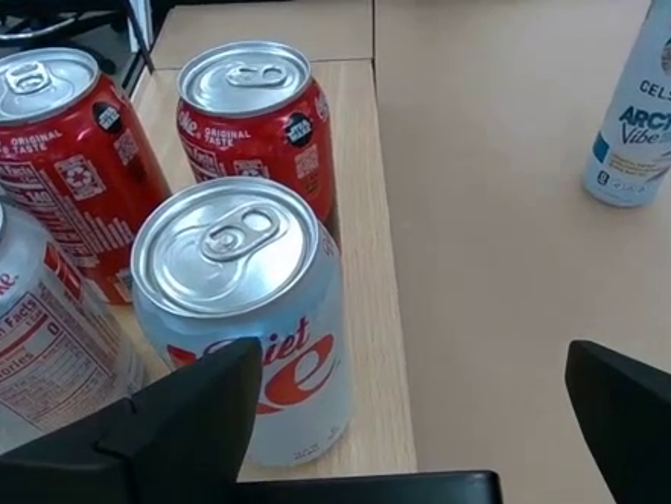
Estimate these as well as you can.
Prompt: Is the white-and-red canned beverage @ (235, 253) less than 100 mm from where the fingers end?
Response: Yes.

